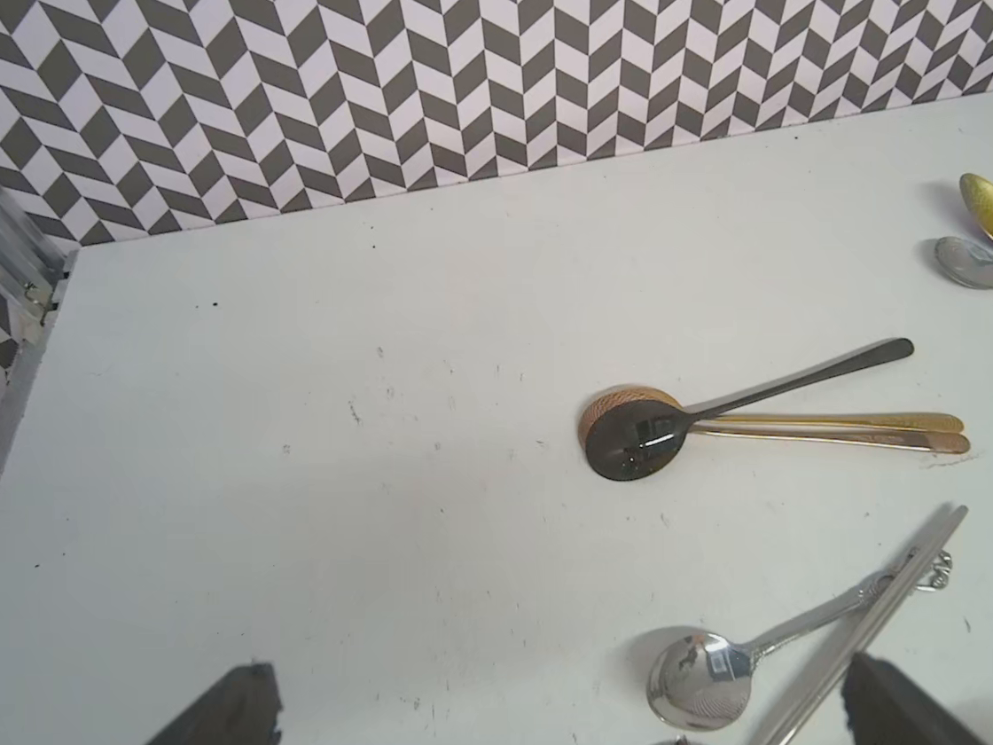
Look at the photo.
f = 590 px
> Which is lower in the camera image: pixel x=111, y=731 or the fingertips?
pixel x=111, y=731
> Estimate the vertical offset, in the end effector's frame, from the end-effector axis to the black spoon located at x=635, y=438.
4.1 inches down
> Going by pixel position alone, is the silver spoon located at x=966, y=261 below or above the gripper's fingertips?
above
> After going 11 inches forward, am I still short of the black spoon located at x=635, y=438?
no
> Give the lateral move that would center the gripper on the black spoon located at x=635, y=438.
2.4 inches right
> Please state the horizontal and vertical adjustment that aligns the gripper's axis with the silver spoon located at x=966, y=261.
11.6 inches right, 2.0 inches down
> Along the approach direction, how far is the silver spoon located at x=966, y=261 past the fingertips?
12.3 inches
